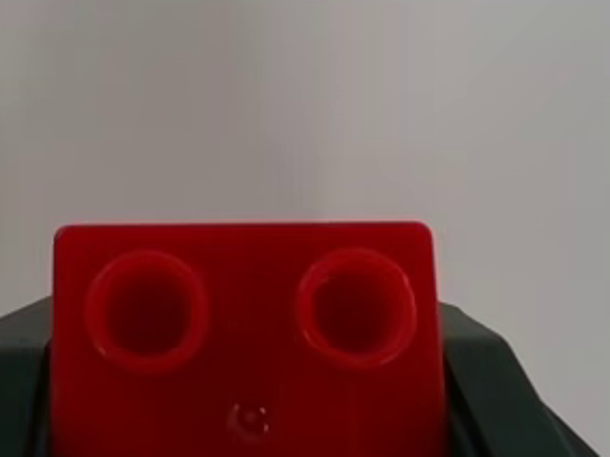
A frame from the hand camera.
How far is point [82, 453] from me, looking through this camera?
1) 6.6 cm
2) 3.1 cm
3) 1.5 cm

1

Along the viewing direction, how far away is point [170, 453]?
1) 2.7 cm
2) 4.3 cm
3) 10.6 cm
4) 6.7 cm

4

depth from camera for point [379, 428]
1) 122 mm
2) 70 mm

2

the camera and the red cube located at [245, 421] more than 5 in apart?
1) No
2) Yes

1

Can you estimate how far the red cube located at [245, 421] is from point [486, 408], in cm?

1.9 cm

